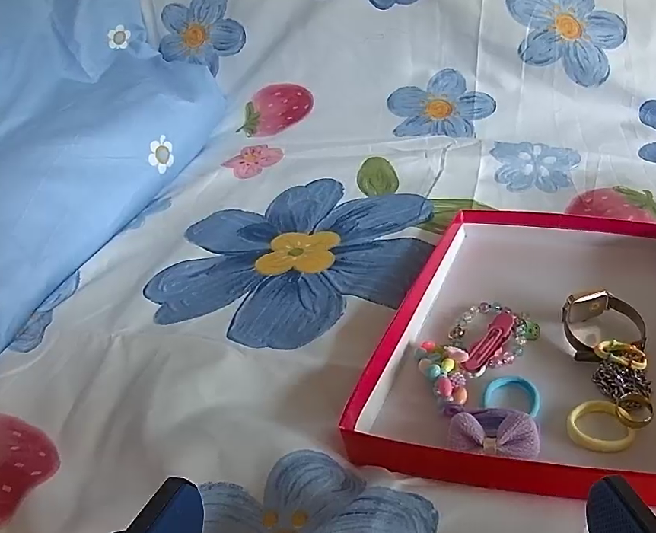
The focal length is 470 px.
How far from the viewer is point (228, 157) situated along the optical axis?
0.653 metres

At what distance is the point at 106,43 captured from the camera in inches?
26.99

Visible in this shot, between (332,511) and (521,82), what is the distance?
24.03 inches

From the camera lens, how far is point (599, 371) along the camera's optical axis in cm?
24.6

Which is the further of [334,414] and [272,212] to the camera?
[272,212]

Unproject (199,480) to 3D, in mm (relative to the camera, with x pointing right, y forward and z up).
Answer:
(-74, 233, -113)

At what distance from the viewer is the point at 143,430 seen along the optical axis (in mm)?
272

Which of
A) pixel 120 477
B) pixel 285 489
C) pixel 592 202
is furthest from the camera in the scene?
pixel 592 202

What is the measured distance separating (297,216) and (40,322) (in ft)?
0.961

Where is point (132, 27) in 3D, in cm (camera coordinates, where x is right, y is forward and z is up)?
(-35.7, 71.2, 43.4)

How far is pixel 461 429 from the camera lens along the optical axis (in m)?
0.224

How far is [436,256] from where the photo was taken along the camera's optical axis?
38.2 centimetres

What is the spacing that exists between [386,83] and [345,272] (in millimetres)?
367

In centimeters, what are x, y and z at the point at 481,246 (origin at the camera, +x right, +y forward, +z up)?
(14.2, 42.6, 2.1)

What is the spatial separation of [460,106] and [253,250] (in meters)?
0.356

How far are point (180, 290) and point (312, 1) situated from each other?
1.561ft

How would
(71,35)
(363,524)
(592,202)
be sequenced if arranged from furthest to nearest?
(71,35), (592,202), (363,524)

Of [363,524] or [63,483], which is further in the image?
[63,483]

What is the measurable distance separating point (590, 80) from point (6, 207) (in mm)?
755

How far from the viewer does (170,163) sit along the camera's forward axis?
61.1 centimetres

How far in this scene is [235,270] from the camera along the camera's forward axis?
440mm

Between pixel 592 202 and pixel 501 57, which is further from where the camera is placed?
pixel 501 57

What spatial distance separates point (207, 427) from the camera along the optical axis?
10.44 inches
